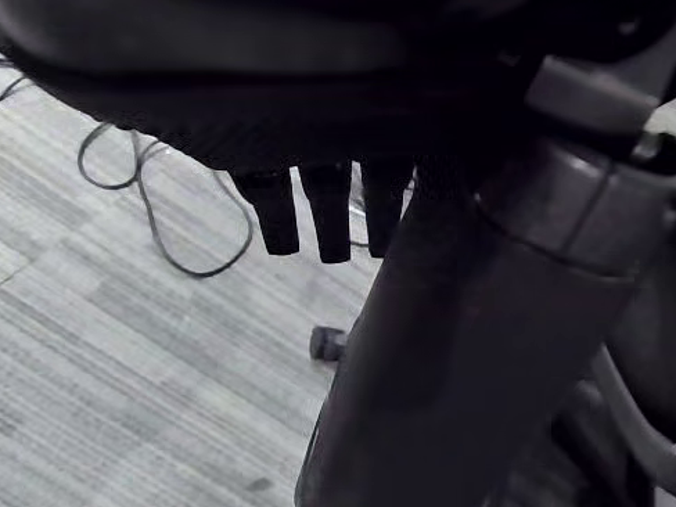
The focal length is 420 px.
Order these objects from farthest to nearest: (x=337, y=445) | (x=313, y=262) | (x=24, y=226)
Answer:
(x=313, y=262), (x=24, y=226), (x=337, y=445)

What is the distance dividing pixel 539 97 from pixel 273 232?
11.7 centimetres

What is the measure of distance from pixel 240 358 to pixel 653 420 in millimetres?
495

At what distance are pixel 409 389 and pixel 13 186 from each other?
73.4 centimetres

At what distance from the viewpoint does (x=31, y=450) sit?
46.4cm

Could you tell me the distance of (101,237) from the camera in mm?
633

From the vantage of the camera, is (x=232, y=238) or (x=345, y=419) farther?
(x=232, y=238)

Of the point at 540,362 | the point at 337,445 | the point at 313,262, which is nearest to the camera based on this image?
the point at 540,362

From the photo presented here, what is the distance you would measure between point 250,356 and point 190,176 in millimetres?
331

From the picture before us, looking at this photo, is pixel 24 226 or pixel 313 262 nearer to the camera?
pixel 24 226

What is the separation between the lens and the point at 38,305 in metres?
0.553

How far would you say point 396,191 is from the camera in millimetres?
124

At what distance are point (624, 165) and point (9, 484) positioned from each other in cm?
58.5

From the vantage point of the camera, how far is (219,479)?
504mm

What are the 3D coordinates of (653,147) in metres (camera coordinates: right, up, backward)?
(0.035, 0.012, -0.044)

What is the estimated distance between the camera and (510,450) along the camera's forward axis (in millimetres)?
60

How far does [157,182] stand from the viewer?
719 mm

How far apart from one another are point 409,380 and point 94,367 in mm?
570

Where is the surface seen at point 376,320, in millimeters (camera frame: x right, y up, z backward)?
(6, -11, -65)

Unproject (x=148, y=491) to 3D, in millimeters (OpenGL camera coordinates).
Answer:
(-207, -263, -476)

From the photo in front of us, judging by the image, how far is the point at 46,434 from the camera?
18.76 inches

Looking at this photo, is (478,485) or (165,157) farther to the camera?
(165,157)

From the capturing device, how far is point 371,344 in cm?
6.5
